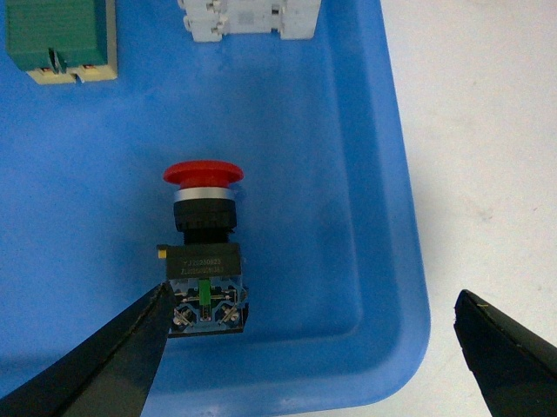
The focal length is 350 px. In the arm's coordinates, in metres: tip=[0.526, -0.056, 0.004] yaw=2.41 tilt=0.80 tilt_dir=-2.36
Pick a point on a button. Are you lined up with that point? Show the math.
Button: pixel (204, 248)
Where the gripper would land if lowered straight down: (282, 296)
Gap right in the picture ≈ -0.037 m
Gap up in the picture ≈ 0.018 m
Picture right, in the arm's axes = (cos(yaw), sin(yaw)) = (cos(2.41), sin(2.41)) = (-0.744, 0.668)
Picture up, in the arm's axes = (-sin(yaw), cos(yaw)) = (-0.668, -0.744)
Move = gap right × picture right + gap up × picture up = -0.037 × (-0.744, 0.668) + 0.018 × (-0.668, -0.744) = (0.016, -0.038) m
New position = tip + move = (0.526, -0.056) + (0.016, -0.038) = (0.542, -0.094) m
Length of the move = √(0.016² + (-0.038)²) = 0.041 m
Lined up (within 0.02 m)? 0.041 ≥ 0.02, so no
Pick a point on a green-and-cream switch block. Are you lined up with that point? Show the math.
Green-and-cream switch block: pixel (61, 39)
Where the gripper would land if lowered straight down: (282, 296)
Gap right in the picture ≈ -0.115 m
Gap up in the picture ≈ 0.120 m
Picture right, in the arm's axes = (cos(yaw), sin(yaw)) = (cos(2.41), sin(2.41)) = (-0.744, 0.668)
Picture up, in the arm's axes = (-sin(yaw), cos(yaw)) = (-0.668, -0.744)
Move = gap right × picture right + gap up × picture up = -0.115 × (-0.744, 0.668) + 0.120 × (-0.668, -0.744) = (0.005, -0.166) m
New position = tip + move = (0.526, -0.056) + (0.005, -0.166) = (0.531, -0.222) m
Length of the move = √(0.005² + (-0.166)²) = 0.166 m
Lined up (within 0.02 m)? 0.166 ≥ 0.02, so no
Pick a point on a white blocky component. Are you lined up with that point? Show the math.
White blocky component: pixel (248, 17)
Where the gripper would land if lowered straight down: (282, 296)
Gap right in the picture ≈ -0.024 m
Gap up in the picture ≈ 0.154 m
Picture right, in the arm's axes = (cos(yaw), sin(yaw)) = (cos(2.41), sin(2.41)) = (-0.744, 0.668)
Picture up, in the arm's axes = (-sin(yaw), cos(yaw)) = (-0.668, -0.744)
Move = gap right × picture right + gap up × picture up = -0.024 × (-0.744, 0.668) + 0.154 × (-0.668, -0.744) = (-0.085, -0.131) m
New position = tip + move = (0.526, -0.056) + (-0.085, -0.131) = (0.441, -0.187) m
Length of the move = √((-0.085)² + (-0.131)²) = 0.156 m
Lined up (within 0.02 m)? 0.156 ≥ 0.02, so no
